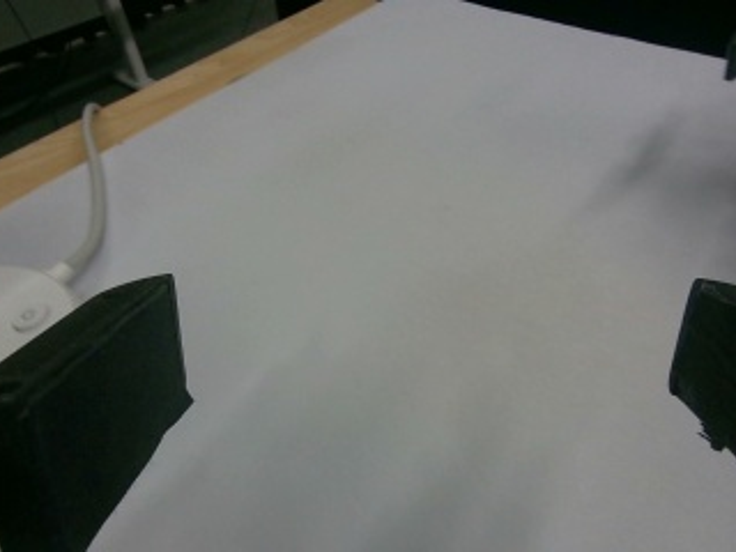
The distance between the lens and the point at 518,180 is 0.345 m.
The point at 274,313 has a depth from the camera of 0.271 m.
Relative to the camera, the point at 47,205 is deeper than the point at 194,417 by 0.104 m.
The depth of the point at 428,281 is 0.285 m.
